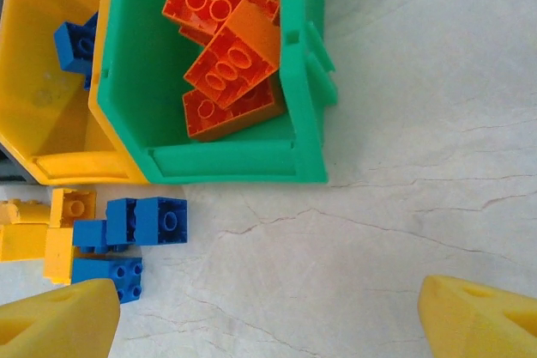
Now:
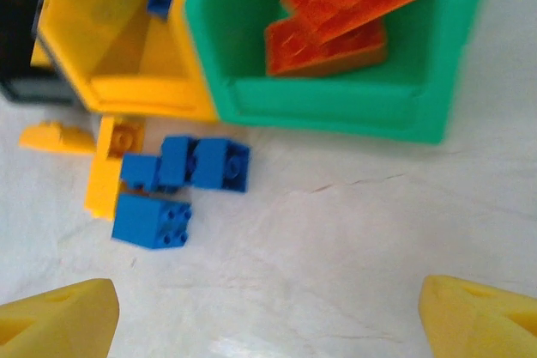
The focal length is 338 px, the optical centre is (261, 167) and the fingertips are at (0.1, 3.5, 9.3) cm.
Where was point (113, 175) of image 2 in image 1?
[67, 241]
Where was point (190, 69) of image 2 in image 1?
[114, 144]
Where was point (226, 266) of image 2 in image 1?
[178, 312]
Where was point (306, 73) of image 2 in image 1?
[218, 132]
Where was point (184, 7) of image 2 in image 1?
[97, 96]
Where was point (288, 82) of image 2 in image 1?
[195, 147]
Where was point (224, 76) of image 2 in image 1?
[144, 147]
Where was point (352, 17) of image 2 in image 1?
[241, 85]
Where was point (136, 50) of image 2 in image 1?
[81, 125]
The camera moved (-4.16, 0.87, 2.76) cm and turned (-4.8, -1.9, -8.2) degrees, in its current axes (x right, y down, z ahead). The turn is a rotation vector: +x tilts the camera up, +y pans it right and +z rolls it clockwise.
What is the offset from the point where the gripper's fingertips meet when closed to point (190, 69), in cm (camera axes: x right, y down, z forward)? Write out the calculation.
Match in image 1: (114, 144)
Lens distortion: small
Corrected for the turn = (114, 144) rotated by (4.8, 1.9, 8.2) degrees = (132, 96)
Parallax in x = 132 - 190 = -58 px
Pixels from centre = 132 - 261 = -129 px
Depth = (focal length * move right - pixels from centre * move ahead) / parallax = (338 * (-4.16) - (-129) * 2.76) / (-58) = (-1406.08 - (-356.04)) / (-58) = -1050.04 / (-58) = 18.1 cm
Right of the camera = (x - centre x) * depth / focal length = (190 - 261) * 18.1 / 338 = -3.8 cm
Down from the camera = (y - centre y) * depth / focal length = (69 - 167) * 18.1 / 338 = -5.2 cm
From the fingertips = (right, down, depth) - fingertips = (-3.8, -5.2, 18.1) - (0.1, 3.5, 9.3) = (-3.9, -8.7, 8.8) cm
Between the fingers? no
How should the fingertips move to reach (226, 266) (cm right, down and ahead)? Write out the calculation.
Match in image 1: (178, 312)
Lens distortion: small
Corrected for the turn = (178, 312) rotated by (4.8, 1.9, 8.2) degrees = (175, 267)
Parallax in x = 175 - 226 = -51 px
Pixels from centre = 175 - 261 = -86 px
Depth = (focal length * move right - pixels from centre * move ahead) / parallax = (338 * (-4.16) - (-86) * 2.76) / (-51) = (-1406.08 - (-237.36)) / (-51) = -1168.72 / (-51) = 22.9 cm
Right of the camera = (x - centre x) * depth / focal length = (226 - 261) * 22.9 / 338 = -2.4 cm
Down from the camera = (y - centre y) * depth / focal length = (266 - 167) * 22.9 / 338 = 6.7 cm
From the fingertips = (right, down, depth) - fingertips = (-2.4, 6.7, 22.9) - (0.1, 3.5, 9.3) = (-2.5, 3.2, 13.6) cm
Between the fingers? no
